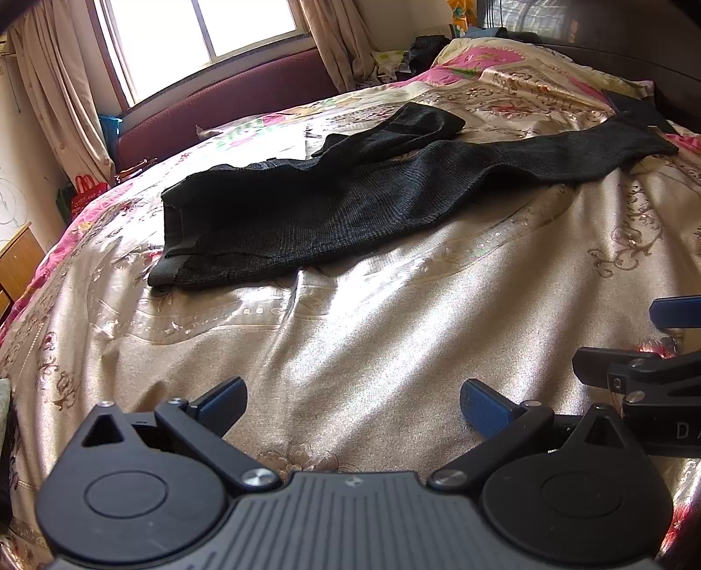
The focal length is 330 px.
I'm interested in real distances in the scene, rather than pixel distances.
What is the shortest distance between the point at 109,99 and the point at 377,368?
2.644 meters

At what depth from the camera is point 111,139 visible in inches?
62.32

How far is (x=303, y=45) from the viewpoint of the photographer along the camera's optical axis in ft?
5.501

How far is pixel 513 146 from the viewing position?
15.39 inches

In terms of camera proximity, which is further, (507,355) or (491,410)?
(507,355)

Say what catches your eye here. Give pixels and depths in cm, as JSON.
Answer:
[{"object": "floral satin bedspread", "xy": [394, 329], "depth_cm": 20.1}]

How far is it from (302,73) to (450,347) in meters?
2.188

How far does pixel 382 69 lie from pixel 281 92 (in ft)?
2.186

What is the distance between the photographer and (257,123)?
1002 millimetres

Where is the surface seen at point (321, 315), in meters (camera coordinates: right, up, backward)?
(-0.022, -0.006, -0.227)

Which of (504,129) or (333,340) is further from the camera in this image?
(504,129)

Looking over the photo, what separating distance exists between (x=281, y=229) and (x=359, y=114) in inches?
21.69

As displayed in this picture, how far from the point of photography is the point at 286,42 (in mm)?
1649

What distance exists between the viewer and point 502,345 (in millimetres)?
173

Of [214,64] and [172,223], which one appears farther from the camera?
[214,64]

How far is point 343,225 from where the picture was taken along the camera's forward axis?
1.043 ft

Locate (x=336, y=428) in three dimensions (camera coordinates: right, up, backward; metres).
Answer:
(-0.009, -0.063, -0.161)

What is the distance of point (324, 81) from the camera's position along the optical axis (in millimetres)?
1757
